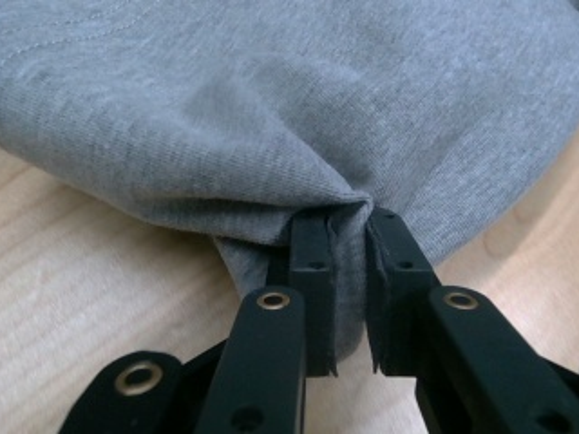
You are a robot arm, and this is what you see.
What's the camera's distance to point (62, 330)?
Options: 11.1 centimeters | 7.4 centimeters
11.1 centimeters

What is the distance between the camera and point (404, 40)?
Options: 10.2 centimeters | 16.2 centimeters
10.2 centimeters

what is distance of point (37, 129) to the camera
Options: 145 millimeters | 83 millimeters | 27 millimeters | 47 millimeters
83 millimeters

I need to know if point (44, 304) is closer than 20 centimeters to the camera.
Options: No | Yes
Yes

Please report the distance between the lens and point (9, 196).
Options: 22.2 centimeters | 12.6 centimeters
12.6 centimeters

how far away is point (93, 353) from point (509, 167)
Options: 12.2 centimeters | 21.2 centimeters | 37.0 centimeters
12.2 centimeters

